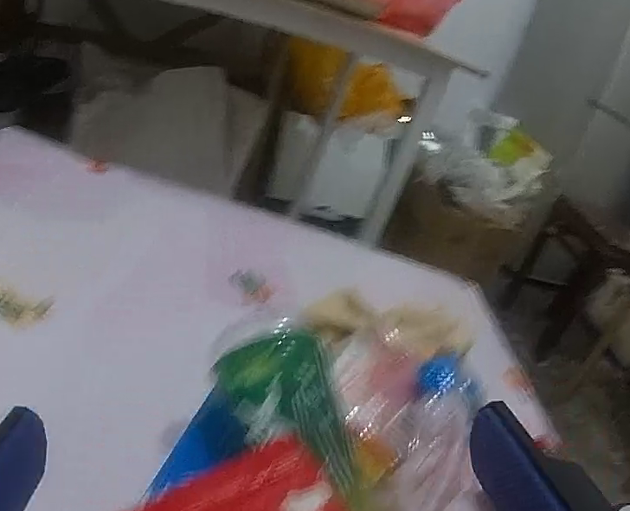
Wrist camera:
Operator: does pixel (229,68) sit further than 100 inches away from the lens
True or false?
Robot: false
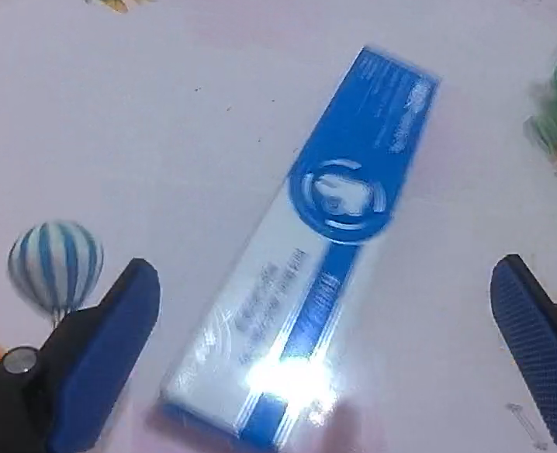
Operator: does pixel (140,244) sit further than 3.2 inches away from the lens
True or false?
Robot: true
